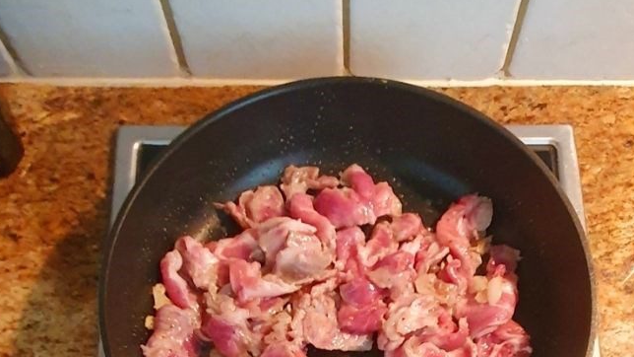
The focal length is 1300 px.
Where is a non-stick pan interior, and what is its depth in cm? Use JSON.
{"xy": [423, 184], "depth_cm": 77.9}
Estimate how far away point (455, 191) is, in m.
0.77
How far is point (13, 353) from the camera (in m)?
0.72
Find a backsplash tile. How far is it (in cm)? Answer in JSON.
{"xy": [610, 4], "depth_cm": 73.8}
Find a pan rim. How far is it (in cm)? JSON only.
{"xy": [346, 84], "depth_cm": 73.4}
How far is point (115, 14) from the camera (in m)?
0.73
